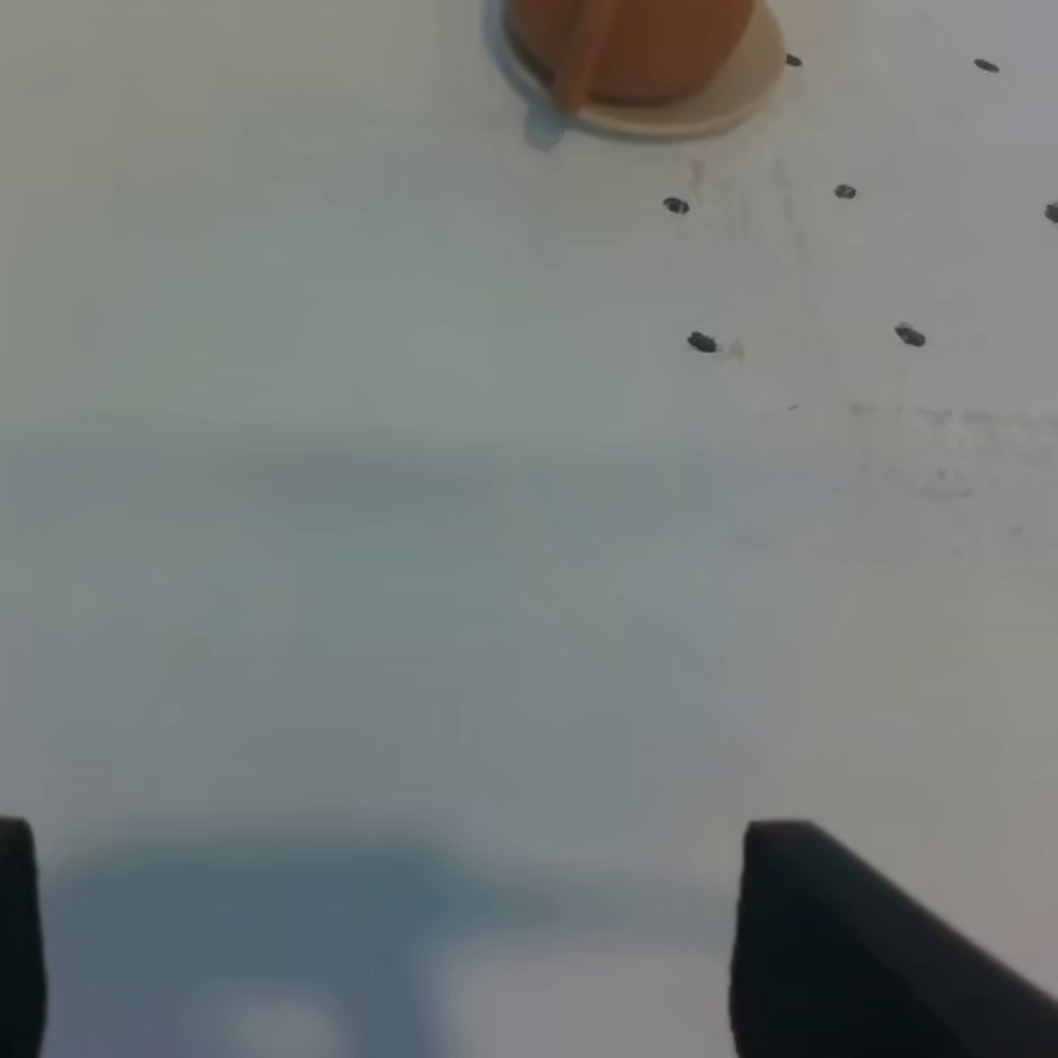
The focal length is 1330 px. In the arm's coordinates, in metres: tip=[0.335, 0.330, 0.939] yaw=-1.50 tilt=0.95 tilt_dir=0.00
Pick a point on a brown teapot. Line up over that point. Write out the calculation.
Brown teapot: pixel (644, 54)
Spot straight below the gripper: below the picture
Gap right in the picture ≈ 0.112 m
Gap up in the picture ≈ 0.340 m
Picture right, in the arm's axes = (cos(yaw), sin(yaw)) = (cos(-1.50), sin(-1.50)) = (0.071, -0.997)
Picture up, in the arm's axes = (-sin(yaw), cos(yaw)) = (0.997, 0.071)
Move = gap right × picture right + gap up × picture up = 0.112 × (0.071, -0.997) + 0.340 × (0.997, 0.071) = (0.347, -0.088) m
Goal = tip + move = (0.335, 0.330) + (0.347, -0.088) = (0.682, 0.242) m
Distance to move = √(0.347² + (-0.088)²) = 0.358 m
Lined up before moving (within 0.02 m)? 0.358 ≥ 0.02, so no
